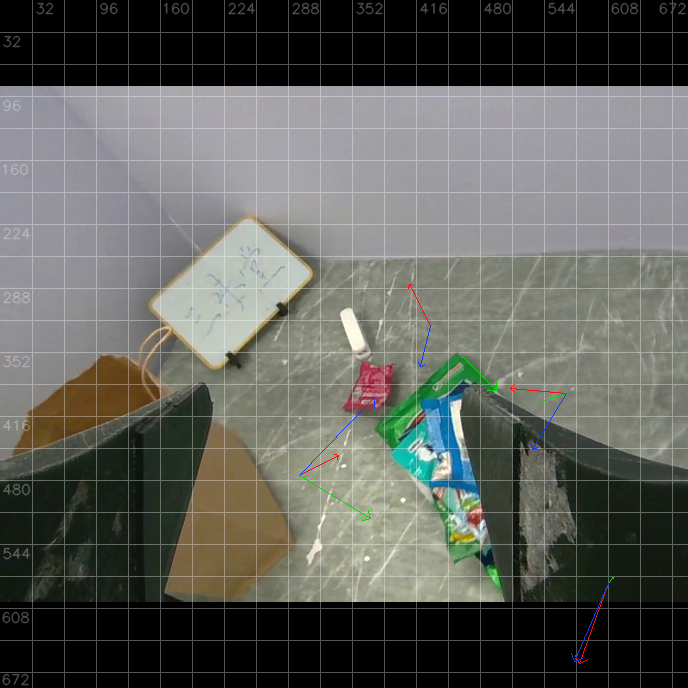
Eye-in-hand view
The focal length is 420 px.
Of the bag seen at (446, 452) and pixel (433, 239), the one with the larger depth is pixel (433, 239).
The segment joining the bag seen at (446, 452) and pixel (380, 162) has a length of 19 inches.
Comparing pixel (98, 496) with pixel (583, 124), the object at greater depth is pixel (583, 124).
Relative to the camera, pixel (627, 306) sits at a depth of 26 inches.
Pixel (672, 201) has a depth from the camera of 25 inches.
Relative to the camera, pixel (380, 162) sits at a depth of 28 inches.
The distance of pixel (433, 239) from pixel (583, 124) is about 12 inches.
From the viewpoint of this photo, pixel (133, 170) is 36 inches away.
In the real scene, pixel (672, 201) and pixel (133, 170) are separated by 40 inches, point to point.
